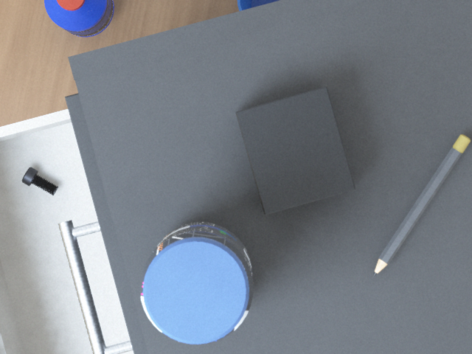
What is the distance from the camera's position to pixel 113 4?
5.649ft

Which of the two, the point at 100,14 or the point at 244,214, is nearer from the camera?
the point at 244,214

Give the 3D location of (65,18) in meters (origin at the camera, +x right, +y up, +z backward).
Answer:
(-0.182, 0.169, -1.609)

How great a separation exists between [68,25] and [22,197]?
34.9 cm

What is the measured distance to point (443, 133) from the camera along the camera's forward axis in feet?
3.457

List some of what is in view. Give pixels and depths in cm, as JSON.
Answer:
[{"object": "jar", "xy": [198, 284], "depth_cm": 92.5}, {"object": "bolt", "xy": [38, 181], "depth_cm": 130.7}]

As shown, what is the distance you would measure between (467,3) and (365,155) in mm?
128

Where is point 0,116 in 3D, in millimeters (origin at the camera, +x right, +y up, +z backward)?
(-271, 69, -1736)

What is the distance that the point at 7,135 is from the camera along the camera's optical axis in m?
1.230

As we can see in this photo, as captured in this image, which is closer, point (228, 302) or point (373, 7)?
point (228, 302)

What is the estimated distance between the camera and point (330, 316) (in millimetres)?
1057

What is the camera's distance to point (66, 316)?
1.322m

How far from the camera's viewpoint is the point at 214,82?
105.3 cm

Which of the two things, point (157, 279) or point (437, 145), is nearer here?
point (157, 279)

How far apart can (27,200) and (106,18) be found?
413mm

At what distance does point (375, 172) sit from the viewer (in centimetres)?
105.4

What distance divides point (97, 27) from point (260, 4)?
0.193 m

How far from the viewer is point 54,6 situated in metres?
1.605
